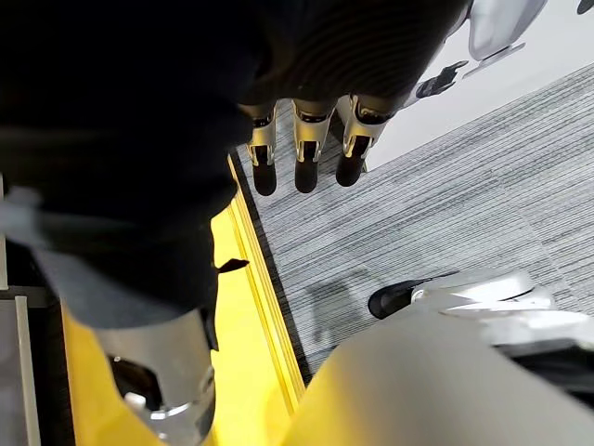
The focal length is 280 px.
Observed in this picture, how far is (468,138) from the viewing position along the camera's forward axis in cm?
54.1

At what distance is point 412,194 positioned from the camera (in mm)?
563

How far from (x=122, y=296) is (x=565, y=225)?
659 millimetres

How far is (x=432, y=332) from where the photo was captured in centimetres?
11.5

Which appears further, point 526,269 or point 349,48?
point 526,269

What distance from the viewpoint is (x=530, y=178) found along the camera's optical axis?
499 millimetres

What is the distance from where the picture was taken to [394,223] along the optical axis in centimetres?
56.5

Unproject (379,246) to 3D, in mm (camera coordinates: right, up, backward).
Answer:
(187, -26, -568)

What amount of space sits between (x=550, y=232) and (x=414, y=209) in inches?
8.79

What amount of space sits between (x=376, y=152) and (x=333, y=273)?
0.255 metres

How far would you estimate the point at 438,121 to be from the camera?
48.1cm

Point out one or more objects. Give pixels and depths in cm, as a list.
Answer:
- grey floor (446, 214): 53.7 cm

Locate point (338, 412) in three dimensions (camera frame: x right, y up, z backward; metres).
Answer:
(0.015, -0.053, -0.083)

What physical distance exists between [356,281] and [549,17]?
47.1 centimetres

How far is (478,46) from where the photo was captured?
331 mm

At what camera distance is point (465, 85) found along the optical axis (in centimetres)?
39.4

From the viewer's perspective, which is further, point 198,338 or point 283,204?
point 283,204

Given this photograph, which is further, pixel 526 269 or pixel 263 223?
pixel 263 223
